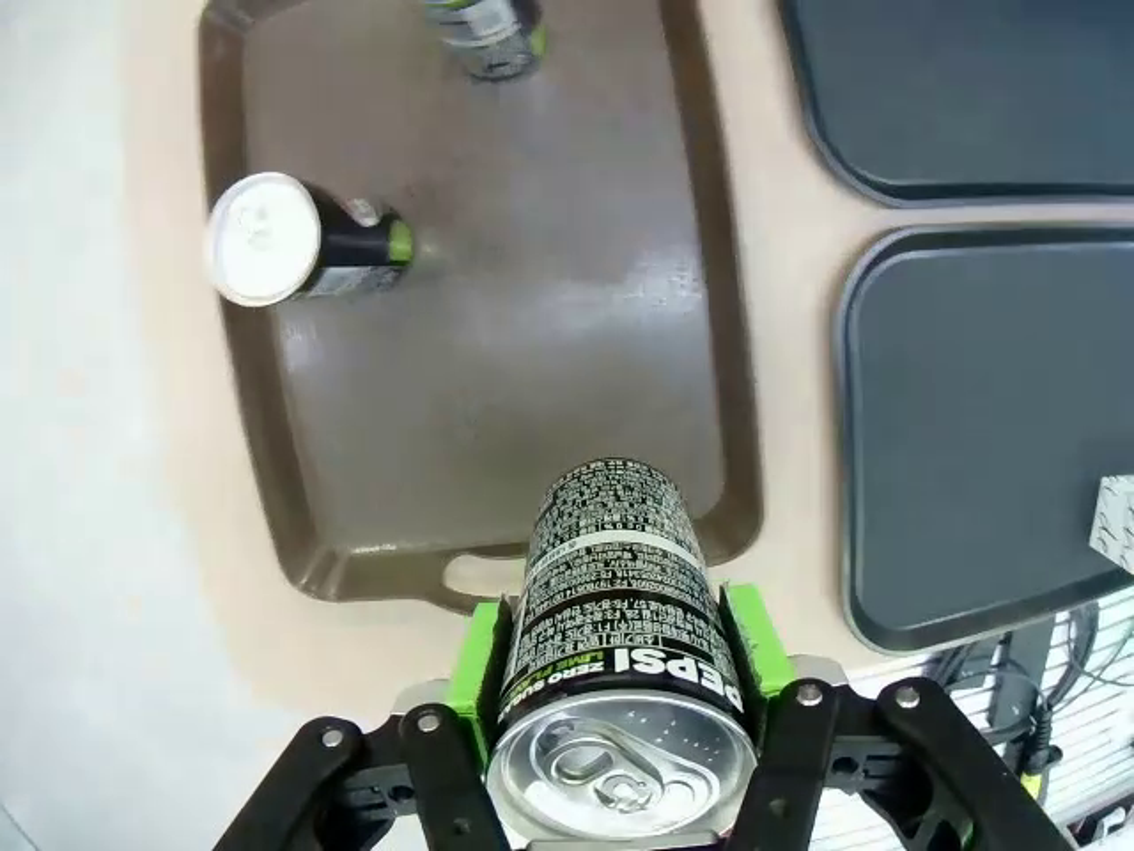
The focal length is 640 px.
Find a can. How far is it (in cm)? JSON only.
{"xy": [624, 743], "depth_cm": 9.8}
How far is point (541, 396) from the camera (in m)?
0.349
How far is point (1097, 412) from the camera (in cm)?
33.0
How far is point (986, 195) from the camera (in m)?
0.300
